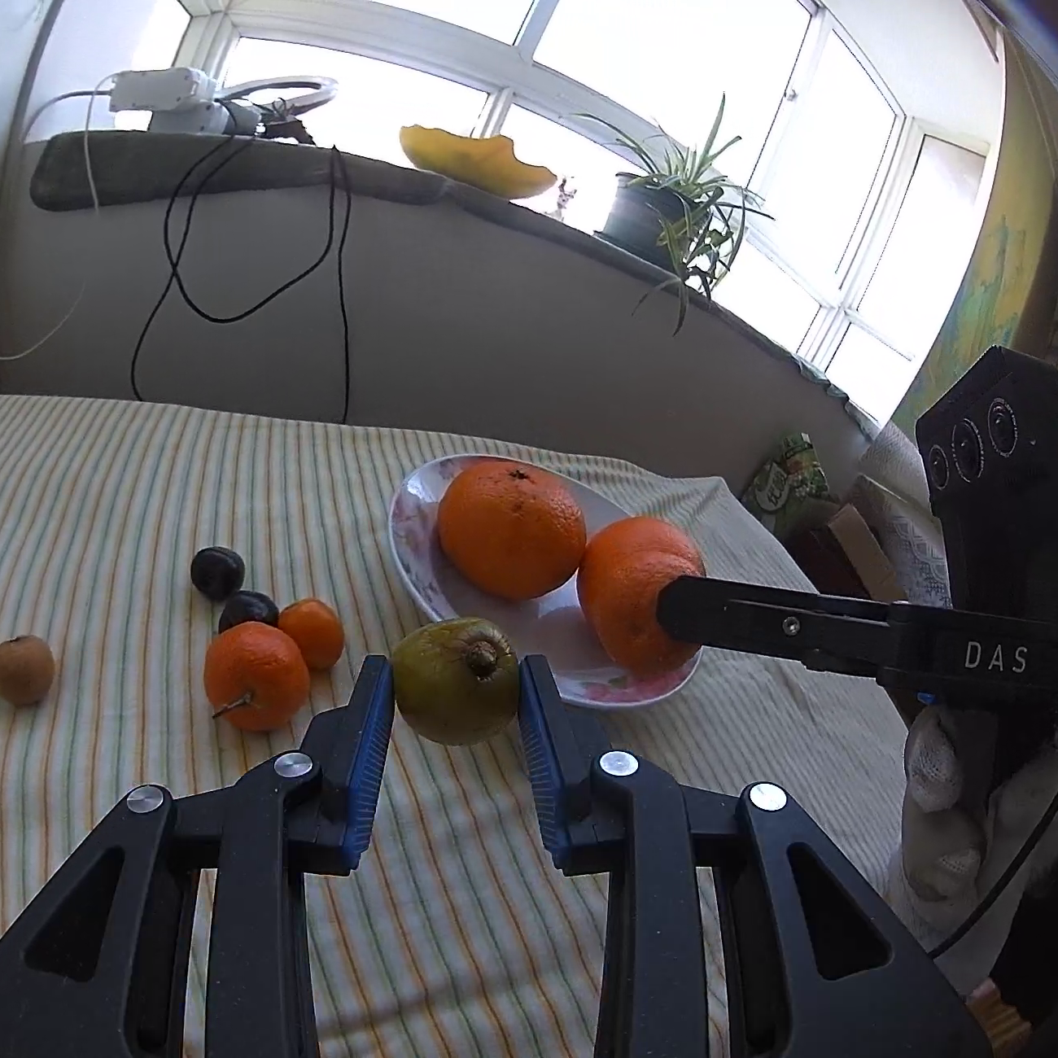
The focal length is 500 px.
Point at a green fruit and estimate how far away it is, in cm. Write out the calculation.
Pixel: (446, 692)
Opposite edges: (449, 619), (464, 745)
Size in the image = √((464 − 449)² + (745 − 619)²) = 127 px
Physical size ≈ 3.1 cm
Distance from the camera = focal length × physical size / size in the image = 500 × 3.1 / 127 = 12.2 cm
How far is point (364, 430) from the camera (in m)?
0.34
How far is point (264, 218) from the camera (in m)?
0.37
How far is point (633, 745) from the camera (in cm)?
20.9
